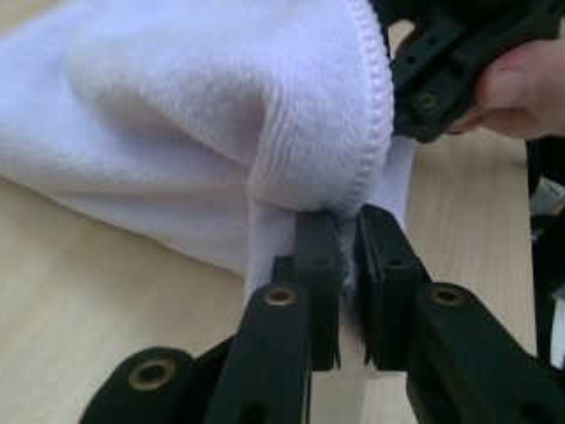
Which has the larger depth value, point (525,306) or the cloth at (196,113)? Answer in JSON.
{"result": "point (525,306)"}
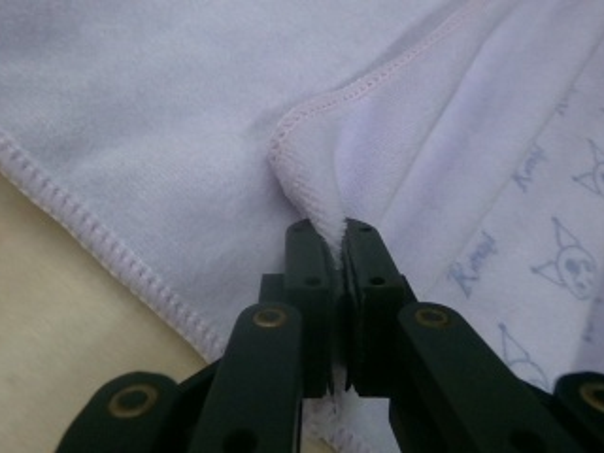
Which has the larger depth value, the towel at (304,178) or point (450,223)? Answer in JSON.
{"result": "point (450,223)"}
